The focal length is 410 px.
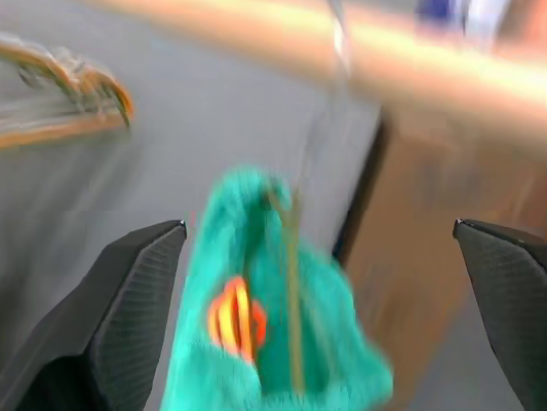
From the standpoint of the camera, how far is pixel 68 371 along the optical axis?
61 mm

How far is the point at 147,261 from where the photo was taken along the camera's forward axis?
0.082 m

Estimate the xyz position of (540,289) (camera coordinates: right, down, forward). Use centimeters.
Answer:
(4.9, 1.5, 7.4)

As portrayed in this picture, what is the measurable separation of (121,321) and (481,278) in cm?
8.0

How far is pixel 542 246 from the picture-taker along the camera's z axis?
0.258 ft

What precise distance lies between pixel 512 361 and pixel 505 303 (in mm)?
12

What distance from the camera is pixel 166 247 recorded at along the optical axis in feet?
0.309

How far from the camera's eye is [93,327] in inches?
2.50

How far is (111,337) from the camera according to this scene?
66 millimetres

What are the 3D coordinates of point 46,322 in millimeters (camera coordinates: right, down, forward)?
(-37, 19, 66)

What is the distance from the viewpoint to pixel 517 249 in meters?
0.081

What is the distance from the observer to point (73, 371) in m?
0.061

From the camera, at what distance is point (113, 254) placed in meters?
0.079

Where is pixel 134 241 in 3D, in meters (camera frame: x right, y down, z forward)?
(-0.029, 0.007, 0.084)
